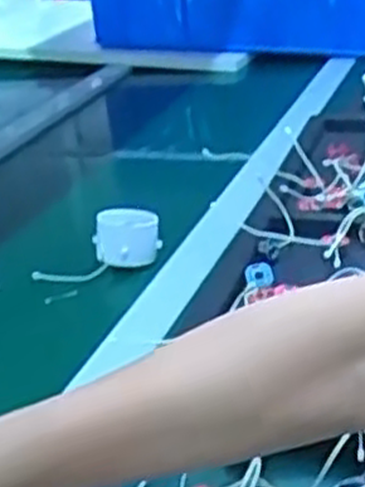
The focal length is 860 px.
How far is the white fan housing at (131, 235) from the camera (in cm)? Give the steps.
Endpoints: (93, 242), (162, 242)
True span ≈ 5.8 cm
Apparent span = 162 - 93 = 69 px
Distance from the camera = focal length · true span / apparent span = 860 · 5.8 / 69 = 72.3 cm
